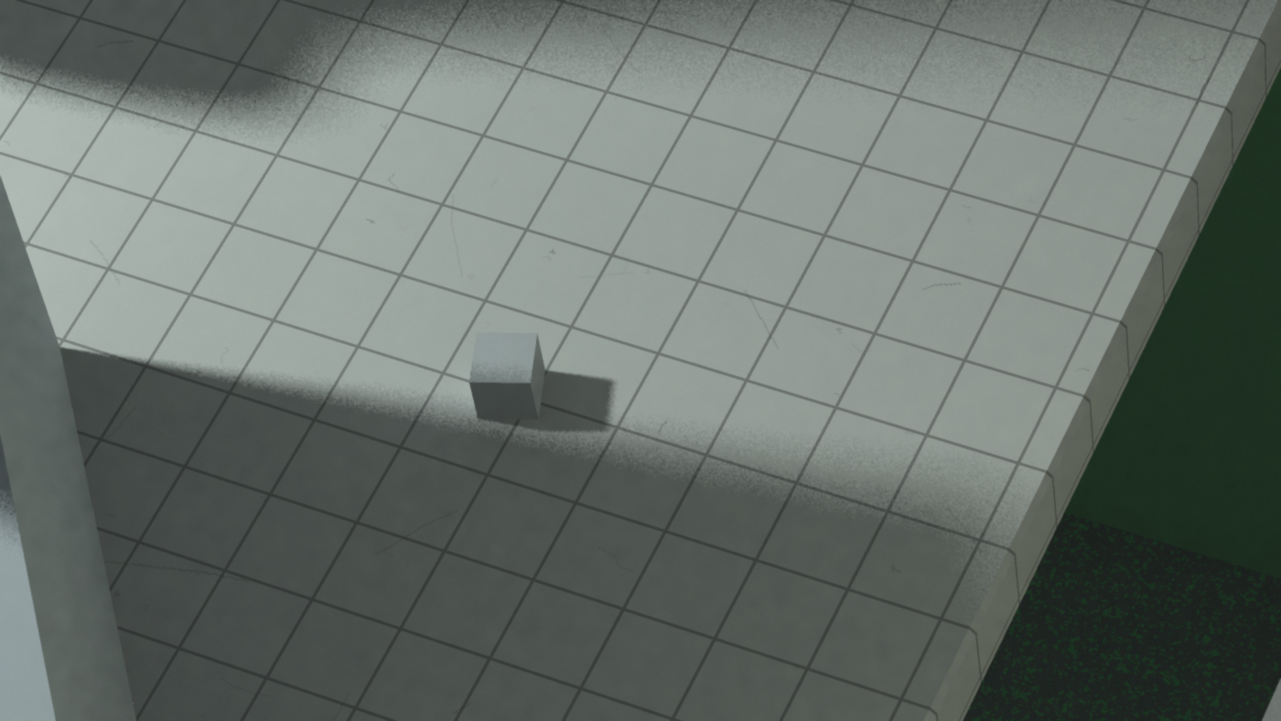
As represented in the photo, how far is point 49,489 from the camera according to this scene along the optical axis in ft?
4.402

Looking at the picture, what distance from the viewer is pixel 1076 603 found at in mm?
2571

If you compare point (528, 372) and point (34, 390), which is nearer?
point (34, 390)

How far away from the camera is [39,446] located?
1.346m

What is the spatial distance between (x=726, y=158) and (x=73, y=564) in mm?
290

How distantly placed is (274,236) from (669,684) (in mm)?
216

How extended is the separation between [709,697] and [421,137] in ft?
0.773

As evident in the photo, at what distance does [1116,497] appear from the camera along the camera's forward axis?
2573mm

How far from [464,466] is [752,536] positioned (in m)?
0.093

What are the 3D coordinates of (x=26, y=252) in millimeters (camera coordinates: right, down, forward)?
(-186, -33, 1495)

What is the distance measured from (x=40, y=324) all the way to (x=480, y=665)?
168 millimetres

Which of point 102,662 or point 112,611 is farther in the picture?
point 112,611

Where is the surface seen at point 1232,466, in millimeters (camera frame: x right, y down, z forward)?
(300, 54, 2504)

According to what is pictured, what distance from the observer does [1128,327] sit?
4.911ft

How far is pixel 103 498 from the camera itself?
149.7 centimetres

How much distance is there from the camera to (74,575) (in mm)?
1352

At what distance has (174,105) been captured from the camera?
5.210ft

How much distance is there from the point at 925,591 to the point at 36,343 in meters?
0.269

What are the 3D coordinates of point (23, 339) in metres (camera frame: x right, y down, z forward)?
(-0.173, -0.006, 1.387)

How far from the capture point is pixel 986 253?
4.970 feet
